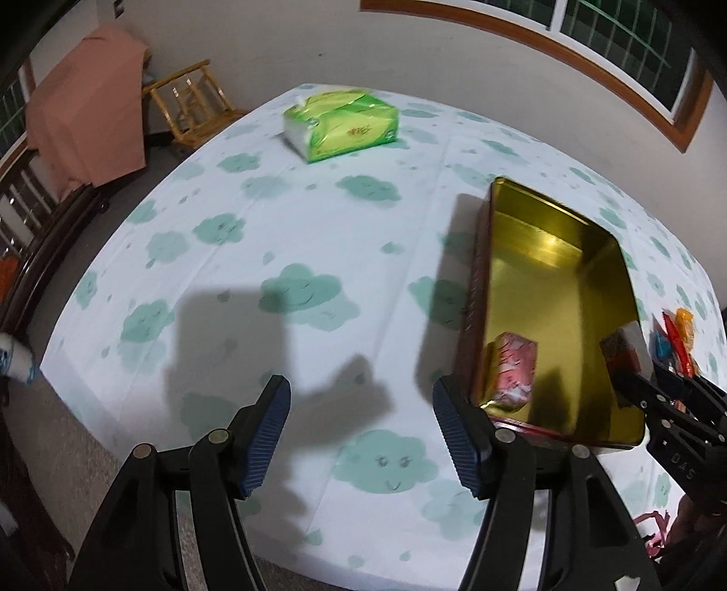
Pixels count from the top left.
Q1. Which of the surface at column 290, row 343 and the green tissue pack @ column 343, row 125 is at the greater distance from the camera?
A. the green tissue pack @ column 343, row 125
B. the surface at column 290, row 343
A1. A

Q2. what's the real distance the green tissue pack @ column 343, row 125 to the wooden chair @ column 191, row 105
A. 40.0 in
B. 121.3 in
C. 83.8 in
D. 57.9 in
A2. D

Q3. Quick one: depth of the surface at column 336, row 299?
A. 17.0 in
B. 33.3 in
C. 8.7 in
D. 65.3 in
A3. C

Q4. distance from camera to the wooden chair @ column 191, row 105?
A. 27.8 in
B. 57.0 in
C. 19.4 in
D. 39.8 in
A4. D

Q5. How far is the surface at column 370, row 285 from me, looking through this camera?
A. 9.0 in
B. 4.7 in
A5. A

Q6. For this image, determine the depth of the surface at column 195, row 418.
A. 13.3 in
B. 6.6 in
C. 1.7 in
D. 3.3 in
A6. B

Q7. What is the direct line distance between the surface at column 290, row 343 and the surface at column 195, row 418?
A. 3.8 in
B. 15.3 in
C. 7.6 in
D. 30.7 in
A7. A

